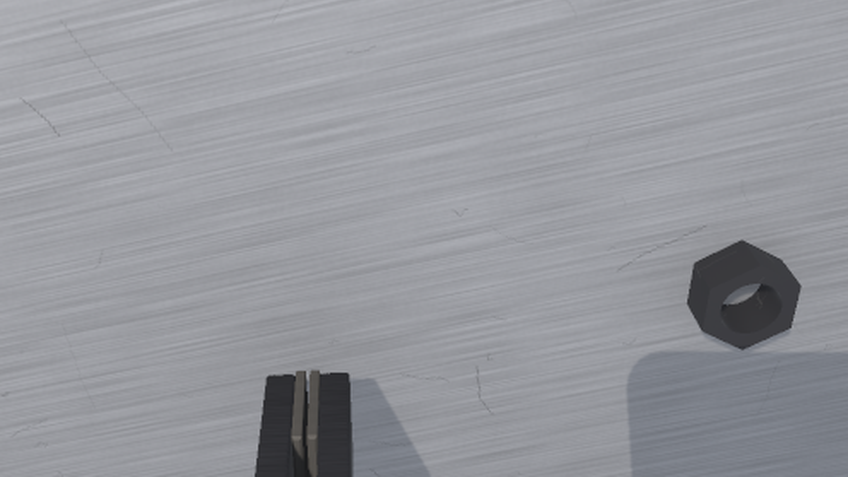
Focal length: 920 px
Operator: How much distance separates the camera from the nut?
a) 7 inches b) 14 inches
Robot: a)
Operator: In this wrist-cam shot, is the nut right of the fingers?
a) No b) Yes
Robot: b)
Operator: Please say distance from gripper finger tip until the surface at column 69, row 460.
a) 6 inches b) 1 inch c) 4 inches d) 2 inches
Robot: d)
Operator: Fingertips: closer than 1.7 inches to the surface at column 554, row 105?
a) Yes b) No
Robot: b)
